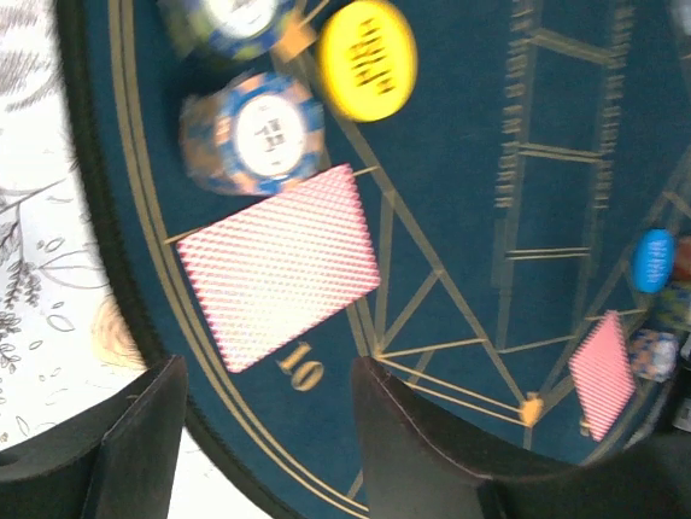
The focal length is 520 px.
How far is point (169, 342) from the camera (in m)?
0.208
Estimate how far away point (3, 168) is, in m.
0.172
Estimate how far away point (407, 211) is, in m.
0.264
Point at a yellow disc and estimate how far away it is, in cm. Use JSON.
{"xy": [368, 58], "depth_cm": 22.9}
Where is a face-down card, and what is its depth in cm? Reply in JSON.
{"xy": [277, 267], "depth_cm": 22.9}
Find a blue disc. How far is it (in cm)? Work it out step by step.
Pixel: (653, 260)
Opposite edges: (650, 294), (656, 228)
Span in the image = sqrt((656 - 650)^2 + (294 - 228)^2) = 66 px
Actual span ≈ 5.2 cm
Distance = focal length * actual span / span in the image = 520 * 5.2 / 66 = 41.0 cm
